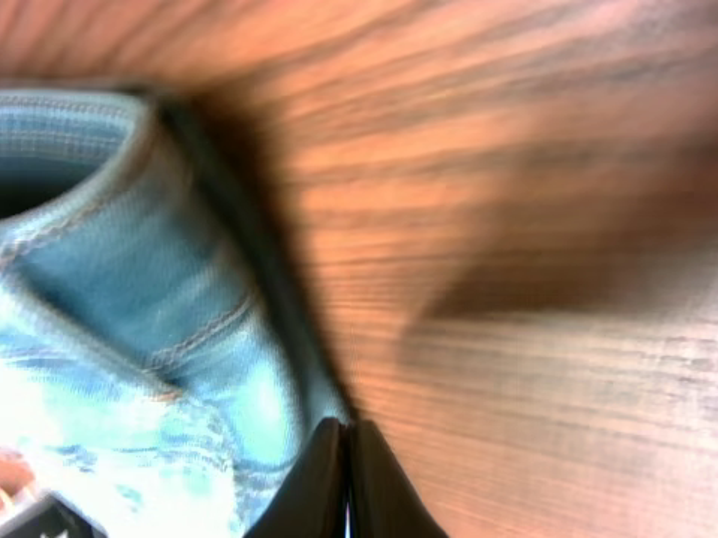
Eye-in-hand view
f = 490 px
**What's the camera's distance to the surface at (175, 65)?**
~0.097 m

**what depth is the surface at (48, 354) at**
~0.126 m

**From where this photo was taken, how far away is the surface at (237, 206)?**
~0.109 m

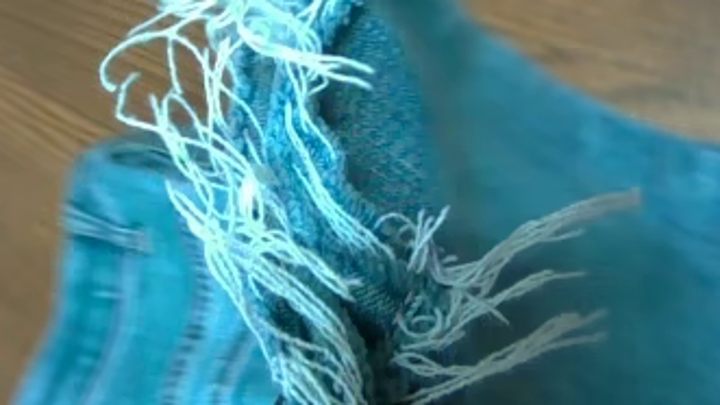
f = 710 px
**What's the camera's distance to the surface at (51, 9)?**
~0.445 m

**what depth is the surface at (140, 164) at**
~0.311 m

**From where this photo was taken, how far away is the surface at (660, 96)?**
~0.284 m

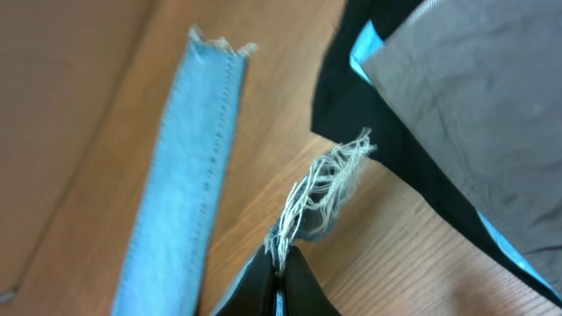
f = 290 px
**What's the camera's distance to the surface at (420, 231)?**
~0.363 m

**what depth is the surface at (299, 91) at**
~0.411 m

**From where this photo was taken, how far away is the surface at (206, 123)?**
~0.489 m

